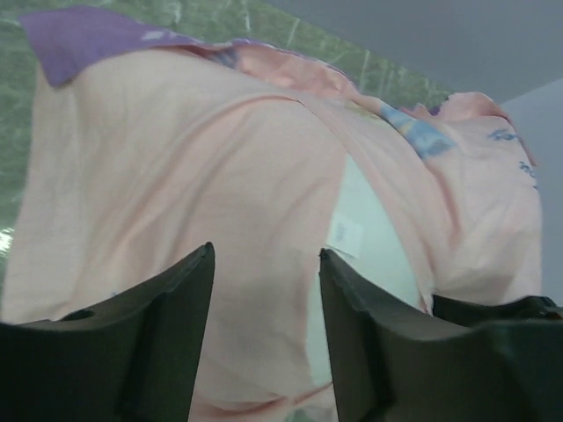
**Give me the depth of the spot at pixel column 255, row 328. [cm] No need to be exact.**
22 cm.

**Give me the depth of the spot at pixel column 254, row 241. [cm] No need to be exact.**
22 cm.

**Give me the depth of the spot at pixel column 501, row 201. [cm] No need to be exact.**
36 cm.

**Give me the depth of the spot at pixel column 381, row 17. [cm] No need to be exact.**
54 cm.

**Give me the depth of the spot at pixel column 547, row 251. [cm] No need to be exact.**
67 cm.

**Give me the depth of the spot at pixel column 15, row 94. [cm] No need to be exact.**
33 cm.

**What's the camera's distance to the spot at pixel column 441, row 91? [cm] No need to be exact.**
71 cm.

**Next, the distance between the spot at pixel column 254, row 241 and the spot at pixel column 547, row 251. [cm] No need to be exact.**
71 cm.

